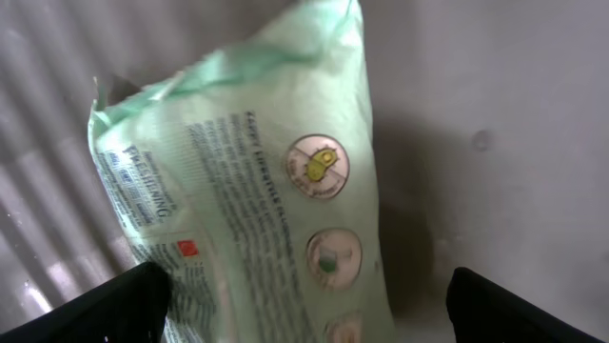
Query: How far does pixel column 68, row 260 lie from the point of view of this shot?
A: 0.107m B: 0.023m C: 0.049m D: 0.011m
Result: A
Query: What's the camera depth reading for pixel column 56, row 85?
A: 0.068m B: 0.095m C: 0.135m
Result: B
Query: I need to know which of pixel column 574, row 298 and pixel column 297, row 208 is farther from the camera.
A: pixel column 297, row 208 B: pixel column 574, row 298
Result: B
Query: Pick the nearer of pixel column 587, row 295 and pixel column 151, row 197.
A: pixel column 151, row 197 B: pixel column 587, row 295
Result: A
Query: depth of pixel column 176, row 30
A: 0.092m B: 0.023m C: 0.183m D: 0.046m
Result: A
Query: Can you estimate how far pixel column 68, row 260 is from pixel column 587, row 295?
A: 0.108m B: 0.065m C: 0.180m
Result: C
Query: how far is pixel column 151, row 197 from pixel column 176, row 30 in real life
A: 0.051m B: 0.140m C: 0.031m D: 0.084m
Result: A
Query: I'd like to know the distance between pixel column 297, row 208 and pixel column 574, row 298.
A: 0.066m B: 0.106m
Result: B
